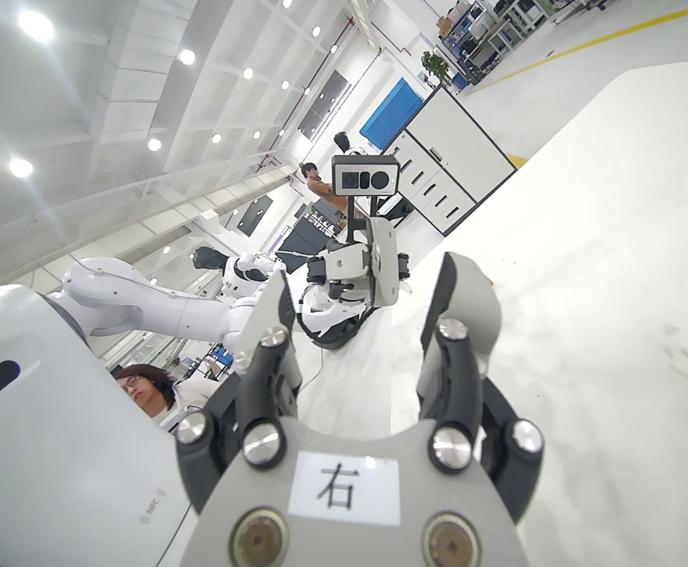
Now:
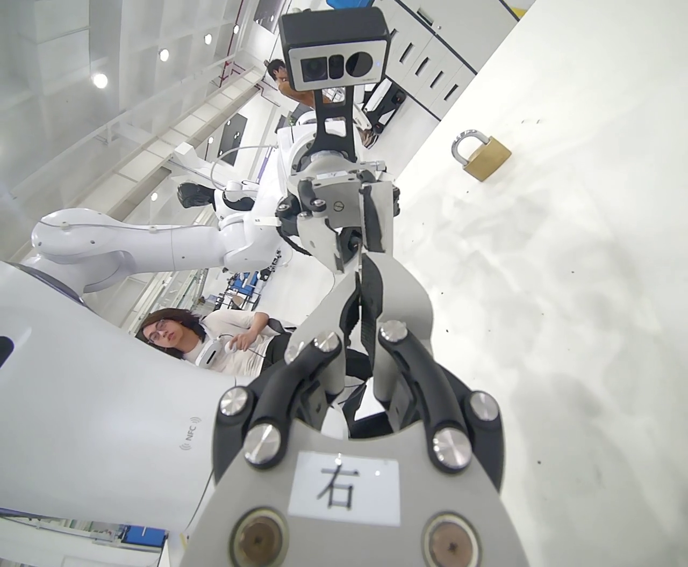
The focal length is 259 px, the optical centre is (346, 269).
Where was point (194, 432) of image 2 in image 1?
[156, 506]
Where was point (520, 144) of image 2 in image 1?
[500, 277]
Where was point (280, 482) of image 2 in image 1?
on the gripper
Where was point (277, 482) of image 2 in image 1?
on the gripper
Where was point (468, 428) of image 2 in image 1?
on the gripper
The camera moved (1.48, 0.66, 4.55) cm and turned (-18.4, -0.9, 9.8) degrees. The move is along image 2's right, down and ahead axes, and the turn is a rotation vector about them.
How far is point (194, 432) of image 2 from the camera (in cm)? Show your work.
Match in image 1: (156, 506)
Lens distortion: too large to triangulate
Depth ≈ 31.1 cm
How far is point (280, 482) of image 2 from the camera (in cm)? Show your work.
Match in image 1: it moves with the camera, so can't triangulate
Depth ≈ 5.1 cm
